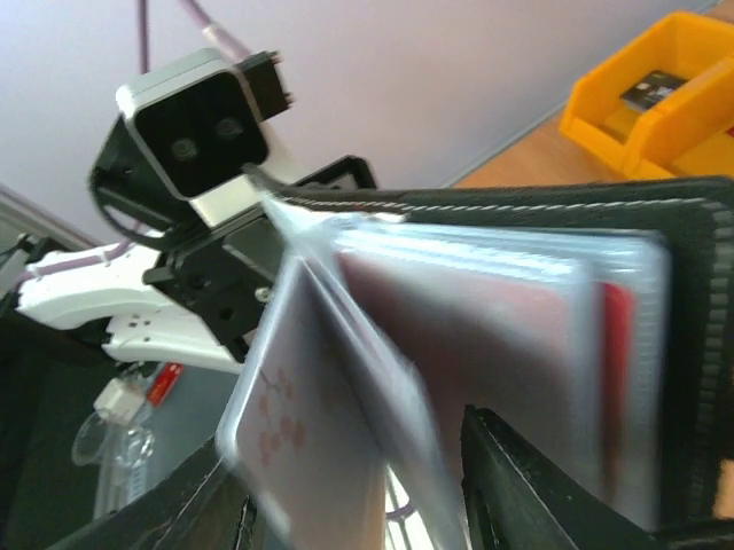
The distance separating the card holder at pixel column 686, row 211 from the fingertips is 7.0 centimetres.
